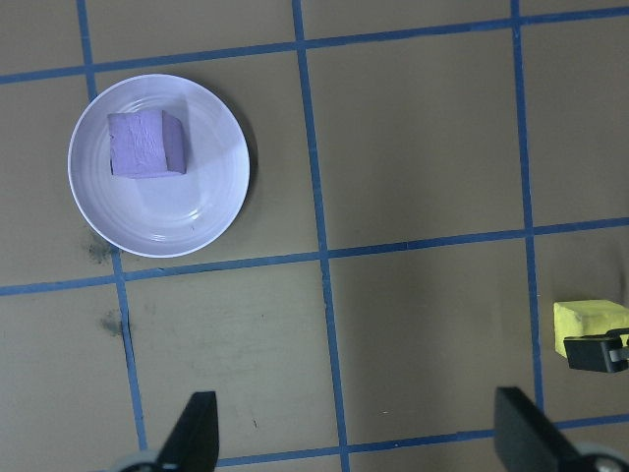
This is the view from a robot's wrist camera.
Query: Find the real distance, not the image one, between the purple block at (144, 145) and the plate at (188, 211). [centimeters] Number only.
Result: 9.5
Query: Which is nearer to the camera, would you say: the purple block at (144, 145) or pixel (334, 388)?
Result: purple block at (144, 145)
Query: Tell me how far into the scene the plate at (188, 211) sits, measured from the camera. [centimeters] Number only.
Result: 51.8
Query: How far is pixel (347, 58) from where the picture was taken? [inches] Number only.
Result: 20.1
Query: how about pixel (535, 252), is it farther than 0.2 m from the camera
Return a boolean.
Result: true
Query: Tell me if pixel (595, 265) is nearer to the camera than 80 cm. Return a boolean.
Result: true
